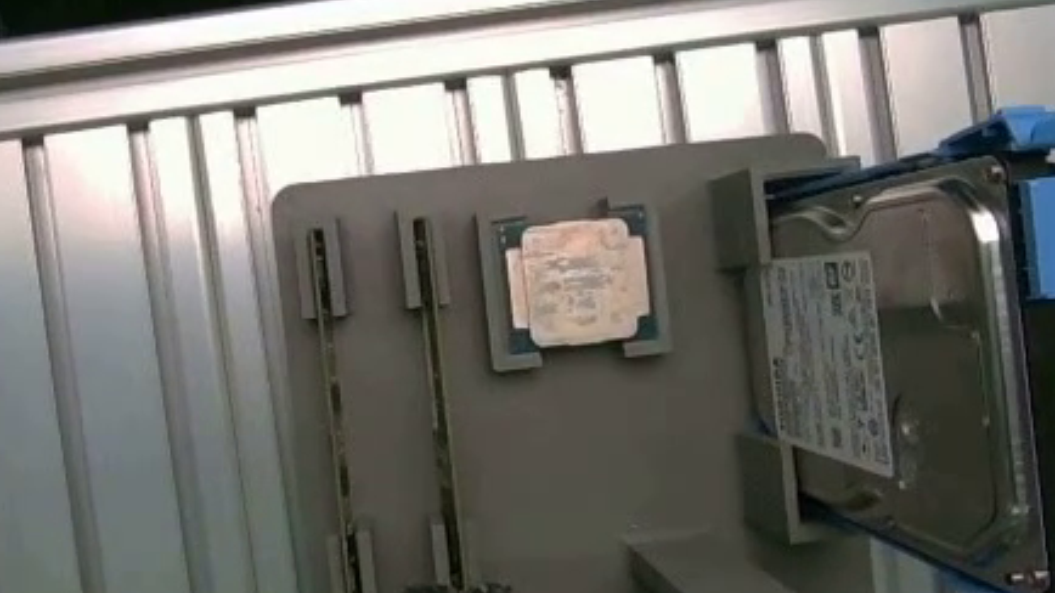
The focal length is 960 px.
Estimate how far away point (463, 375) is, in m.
0.350
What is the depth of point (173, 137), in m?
0.359
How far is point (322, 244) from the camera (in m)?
0.331
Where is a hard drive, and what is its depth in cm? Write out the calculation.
Location: (973, 462)
Opposite edges: (902, 173), (956, 570)
Apparent size = sqrt((956 - 902)**2 + (570 - 173)**2) = 401 px
Real size ~ 10.0 cm
Distance = focal length * real size / apparent size = 960 * 10.0 / 401 = 23.9 cm
